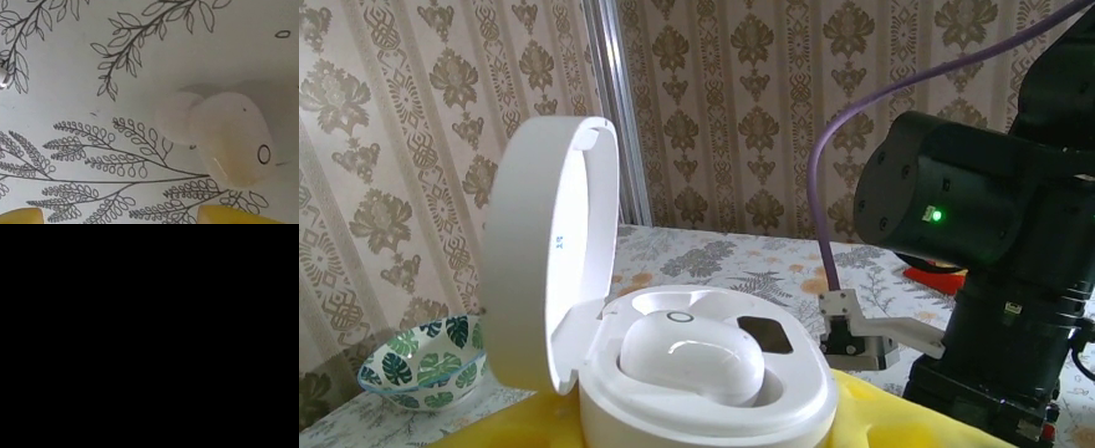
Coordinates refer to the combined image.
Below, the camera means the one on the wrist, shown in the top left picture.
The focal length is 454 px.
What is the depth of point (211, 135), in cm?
10.0
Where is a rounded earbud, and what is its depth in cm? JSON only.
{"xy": [228, 138], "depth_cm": 9.9}
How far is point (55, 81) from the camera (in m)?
0.122
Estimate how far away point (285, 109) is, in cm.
9.9
